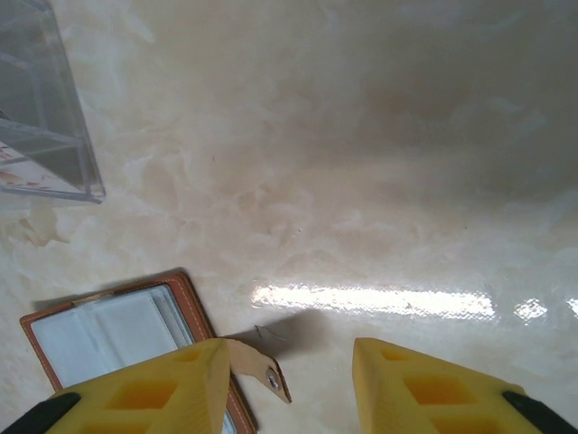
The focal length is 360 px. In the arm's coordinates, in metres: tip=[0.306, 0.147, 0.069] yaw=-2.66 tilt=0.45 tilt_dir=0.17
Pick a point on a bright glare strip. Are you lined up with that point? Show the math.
Bright glare strip: at (370, 301)
Spot straight below the gripper: (352, 265)
Offset right in the picture ≈ 0.009 m
Offset up in the picture ≈ -0.016 m
Picture right, in the arm's axes = (cos(yaw), sin(yaw)) = (cos(-2.66), sin(-2.66)) = (-0.886, -0.463)
Picture up, in the arm's axes = (-sin(yaw), cos(yaw)) = (0.463, -0.886)
Move = offset right × picture right + offset up × picture up = 0.009 × (-0.886, -0.463) + (-0.016) × (0.463, -0.886) = (-0.015, 0.010) m
Goal = tip + move = (0.306, 0.147) + (-0.015, 0.010) = (0.291, 0.157) m
Length of the move = √((-0.015)² + 0.010²) = 0.018 m
Lined up (within 0.02 m)? 0.018 < 0.02, so yes
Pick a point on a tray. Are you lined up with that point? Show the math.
Tray: at (45, 117)
Spot straight below the gripper: (352, 265)
Offset right in the picture ≈ -0.146 m
Offset up in the picture ≈ 0.057 m
Picture right, in the arm's axes = (cos(yaw), sin(yaw)) = (cos(-2.66), sin(-2.66)) = (-0.886, -0.463)
Picture up, in the arm's axes = (-sin(yaw), cos(yaw)) = (0.463, -0.886)
Move = offset right × picture right + offset up × picture up = -0.146 × (-0.886, -0.463) + 0.057 × (0.463, -0.886) = (0.156, 0.017) m
Goal = tip + move = (0.306, 0.147) + (0.156, 0.017) = (0.462, 0.164) m
Length of the move = √(0.156² + 0.017²) = 0.157 m
Lined up (within 0.02 m)? 0.157 ≥ 0.02, so no
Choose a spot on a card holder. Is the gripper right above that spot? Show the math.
Card holder: at (117, 330)
Spot straight below the gripper: (352, 265)
Offset right in the picture ≈ -0.132 m
Offset up in the picture ≈ -0.062 m
Picture right, in the arm's axes = (cos(yaw), sin(yaw)) = (cos(-2.66), sin(-2.66)) = (-0.886, -0.463)
Picture up, in the arm's axes = (-sin(yaw), cos(yaw)) = (0.463, -0.886)
Move = offset right × picture right + offset up × picture up = -0.132 × (-0.886, -0.463) + (-0.062) × (0.463, -0.886) = (0.088, 0.116) m
Goal = tip + move = (0.306, 0.147) + (0.088, 0.116) = (0.394, 0.263) m
Length of the move = √(0.088² + 0.116²) = 0.146 m
Lined up (within 0.02 m)? 0.146 ≥ 0.02, so no
